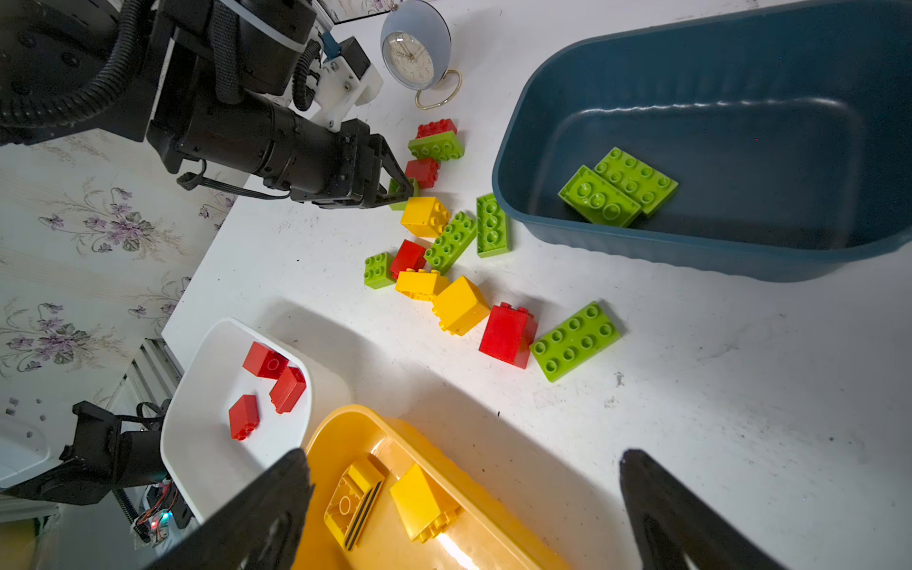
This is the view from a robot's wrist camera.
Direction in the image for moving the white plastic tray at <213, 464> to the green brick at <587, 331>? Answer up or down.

up

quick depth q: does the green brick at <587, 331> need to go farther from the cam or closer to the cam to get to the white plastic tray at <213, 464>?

farther

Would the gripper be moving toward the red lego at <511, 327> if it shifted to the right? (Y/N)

Y

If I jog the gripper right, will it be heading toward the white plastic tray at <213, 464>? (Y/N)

N

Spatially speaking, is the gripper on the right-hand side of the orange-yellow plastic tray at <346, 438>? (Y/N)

Y

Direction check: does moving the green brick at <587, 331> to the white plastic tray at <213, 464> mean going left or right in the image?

left

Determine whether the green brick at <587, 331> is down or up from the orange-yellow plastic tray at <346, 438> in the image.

up

